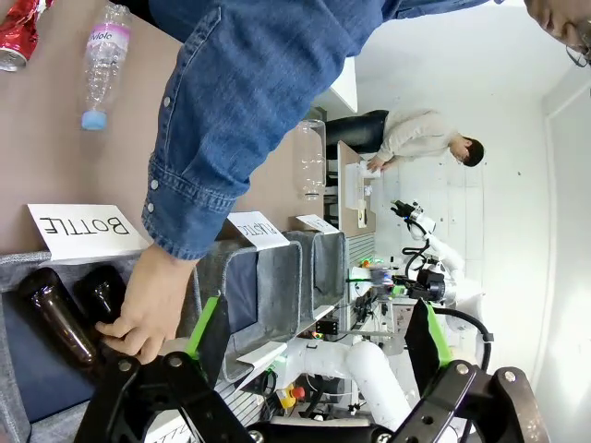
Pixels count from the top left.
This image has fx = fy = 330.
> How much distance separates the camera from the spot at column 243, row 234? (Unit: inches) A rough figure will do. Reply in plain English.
The camera is separated from the spot at column 243, row 234 by 22 in.
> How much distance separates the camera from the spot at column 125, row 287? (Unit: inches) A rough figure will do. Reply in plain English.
The camera is separated from the spot at column 125, row 287 by 15 in.
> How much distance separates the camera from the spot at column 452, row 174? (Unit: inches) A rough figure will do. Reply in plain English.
The camera is separated from the spot at column 452, row 174 by 113 in.
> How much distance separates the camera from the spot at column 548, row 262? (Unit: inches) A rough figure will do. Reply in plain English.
The camera is separated from the spot at column 548, row 262 by 96 in.
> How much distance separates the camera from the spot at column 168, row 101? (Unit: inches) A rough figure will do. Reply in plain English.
The camera is separated from the spot at column 168, row 101 by 10 in.
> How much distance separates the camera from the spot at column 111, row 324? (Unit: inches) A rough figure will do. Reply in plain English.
The camera is separated from the spot at column 111, row 324 by 12 in.
